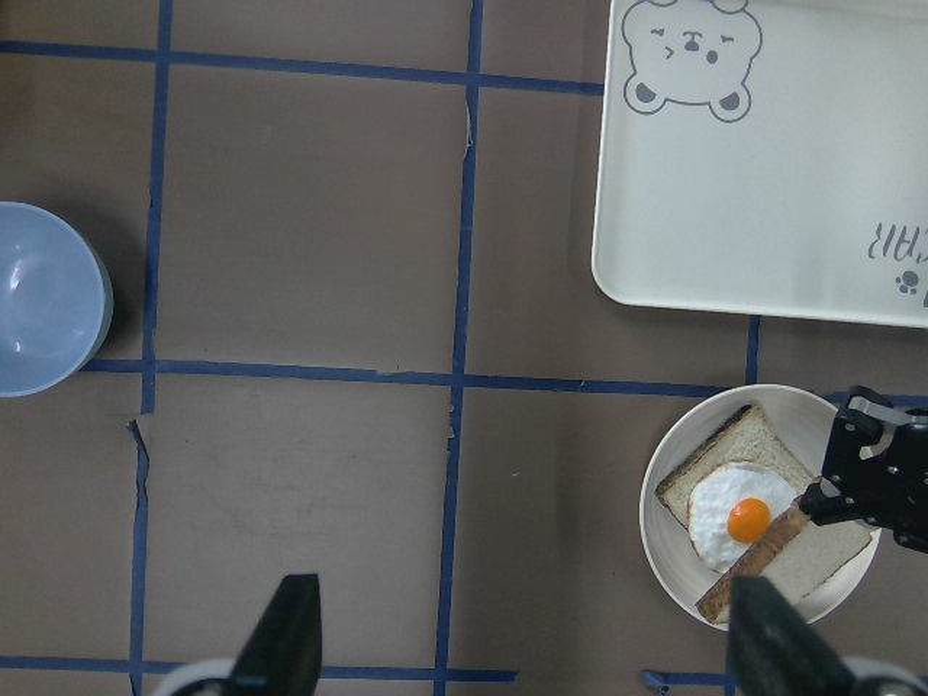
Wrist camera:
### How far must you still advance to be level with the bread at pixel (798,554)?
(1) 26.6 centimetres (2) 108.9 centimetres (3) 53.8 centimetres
1

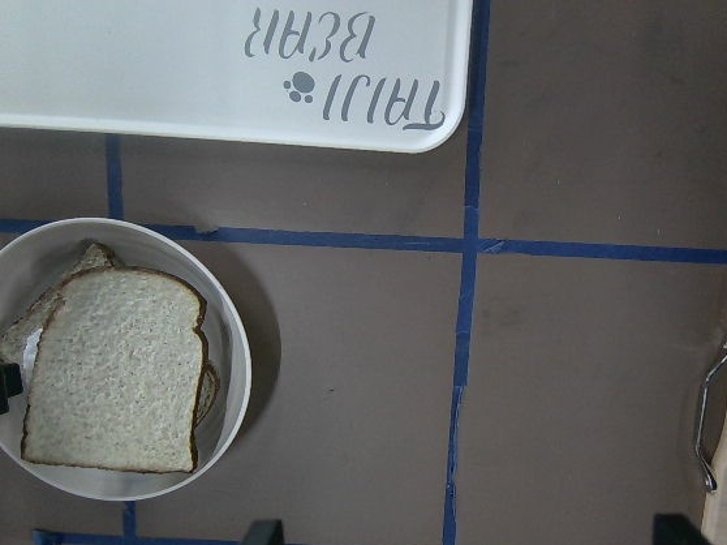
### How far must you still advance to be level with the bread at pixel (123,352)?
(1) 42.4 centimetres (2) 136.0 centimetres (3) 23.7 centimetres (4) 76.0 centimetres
3

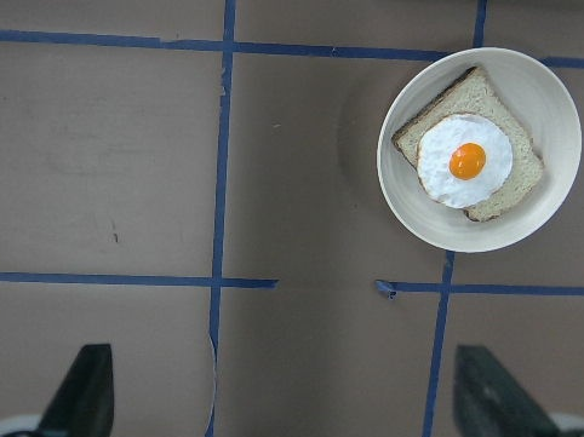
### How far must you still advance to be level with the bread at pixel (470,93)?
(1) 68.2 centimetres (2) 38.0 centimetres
2

